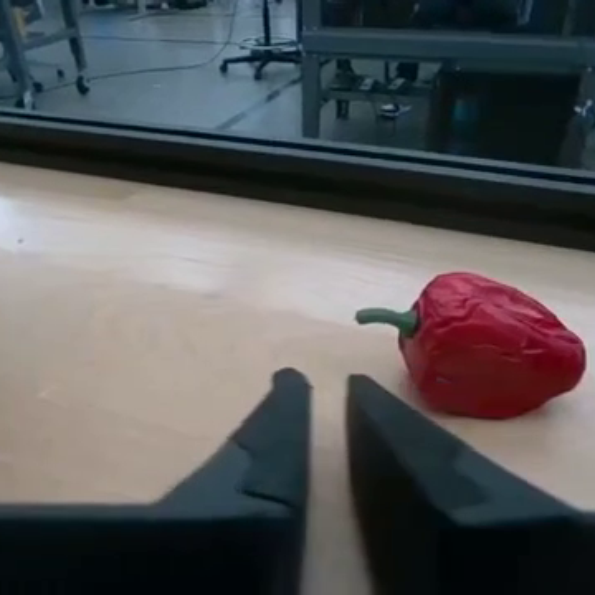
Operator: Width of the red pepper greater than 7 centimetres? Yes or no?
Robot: no
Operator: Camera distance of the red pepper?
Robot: 10.6 centimetres
